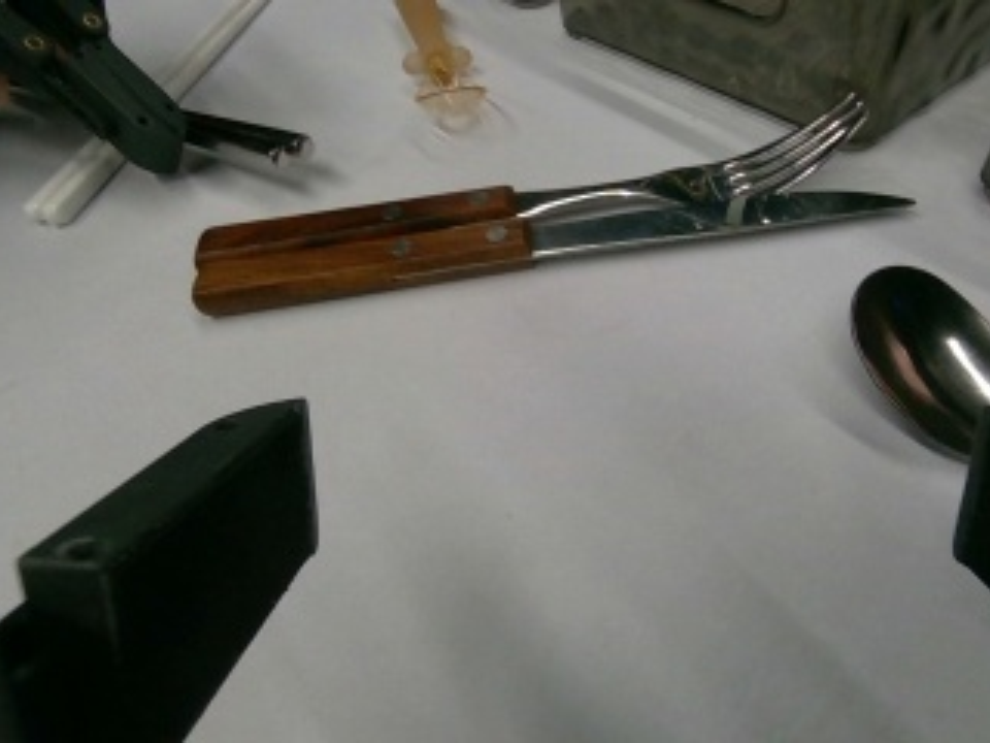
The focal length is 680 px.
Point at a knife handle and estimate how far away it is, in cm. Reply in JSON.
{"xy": [354, 267], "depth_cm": 19.0}
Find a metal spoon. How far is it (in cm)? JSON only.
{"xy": [945, 373], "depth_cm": 13.7}
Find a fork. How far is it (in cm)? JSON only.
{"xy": [765, 171], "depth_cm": 19.9}
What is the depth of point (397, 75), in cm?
27.8
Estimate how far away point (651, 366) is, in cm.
16.4
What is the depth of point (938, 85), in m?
0.216
